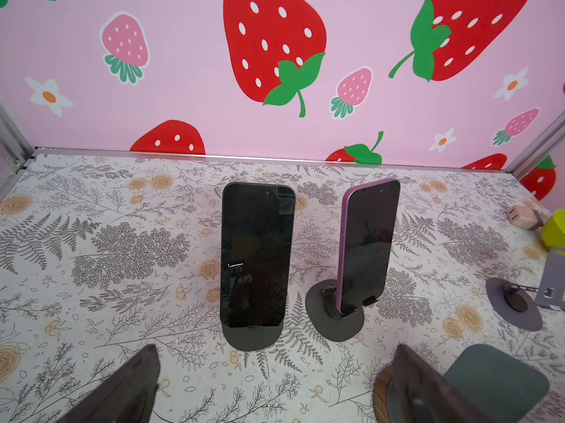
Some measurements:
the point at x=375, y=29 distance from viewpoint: 424 mm.
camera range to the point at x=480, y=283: 411 mm.
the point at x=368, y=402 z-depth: 276 mm.
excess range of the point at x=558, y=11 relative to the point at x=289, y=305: 106 mm.
